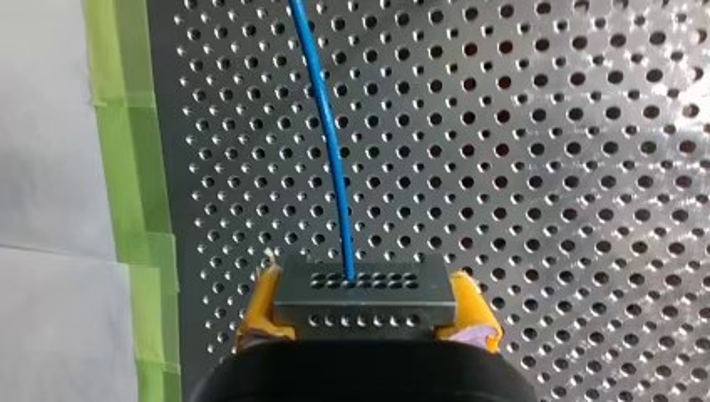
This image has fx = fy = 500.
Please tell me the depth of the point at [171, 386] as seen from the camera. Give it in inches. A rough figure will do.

16

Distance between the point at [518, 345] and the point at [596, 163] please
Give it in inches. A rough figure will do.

5

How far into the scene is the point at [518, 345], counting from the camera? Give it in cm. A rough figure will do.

34

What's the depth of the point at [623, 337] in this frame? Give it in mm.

317

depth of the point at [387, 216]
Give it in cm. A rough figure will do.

33

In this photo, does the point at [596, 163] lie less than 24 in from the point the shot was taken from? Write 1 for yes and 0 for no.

1

